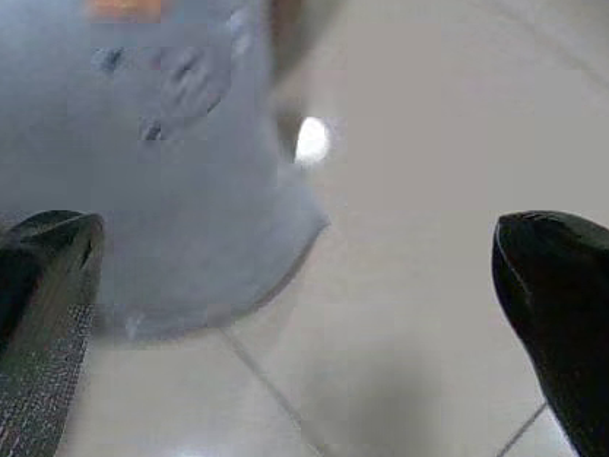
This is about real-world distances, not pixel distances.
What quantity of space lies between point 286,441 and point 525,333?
1.745 feet

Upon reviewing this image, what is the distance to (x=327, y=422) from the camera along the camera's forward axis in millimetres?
604

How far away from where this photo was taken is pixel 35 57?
306mm

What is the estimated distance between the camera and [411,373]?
2.061 ft

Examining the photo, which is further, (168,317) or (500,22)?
(500,22)

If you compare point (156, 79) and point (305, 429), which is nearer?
point (156, 79)

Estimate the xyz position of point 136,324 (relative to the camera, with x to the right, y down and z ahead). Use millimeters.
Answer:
(-158, 89, 546)

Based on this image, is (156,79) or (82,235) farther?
(156,79)

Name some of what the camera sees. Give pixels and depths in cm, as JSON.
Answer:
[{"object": "grey pillow", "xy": [129, 113], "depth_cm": 33.9}]

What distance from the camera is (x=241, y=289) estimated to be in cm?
55.4

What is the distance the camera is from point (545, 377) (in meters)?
0.097

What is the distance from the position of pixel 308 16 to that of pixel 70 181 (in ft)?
1.756

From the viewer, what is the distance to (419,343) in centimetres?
63.9

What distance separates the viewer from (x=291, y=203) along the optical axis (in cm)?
55.2

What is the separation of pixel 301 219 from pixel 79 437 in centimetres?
30.4

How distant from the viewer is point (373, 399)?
61.6cm

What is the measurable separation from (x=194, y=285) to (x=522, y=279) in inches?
16.86

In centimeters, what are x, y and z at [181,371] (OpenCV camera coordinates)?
(-12.8, 14.6, 60.9)
